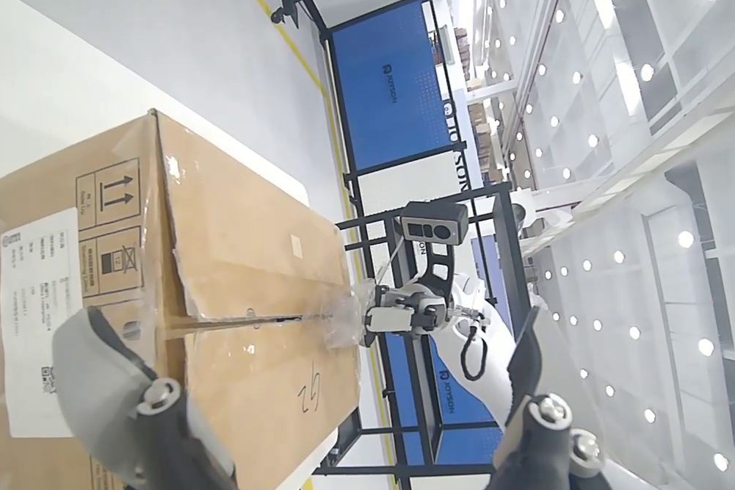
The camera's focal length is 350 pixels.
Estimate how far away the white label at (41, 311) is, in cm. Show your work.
True size ≈ 12.8 cm
Opposite edges: (38, 220), (46, 437)
Size in pixels = sqrt((46 - 38)^2 + (437 - 220)^2) = 217 px
Distance from the camera = focal length * true size / size in pixels = 350 * 12.8 / 217 = 20.6 cm
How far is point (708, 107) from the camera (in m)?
3.01
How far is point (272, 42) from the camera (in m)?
2.24
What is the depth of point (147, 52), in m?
1.20
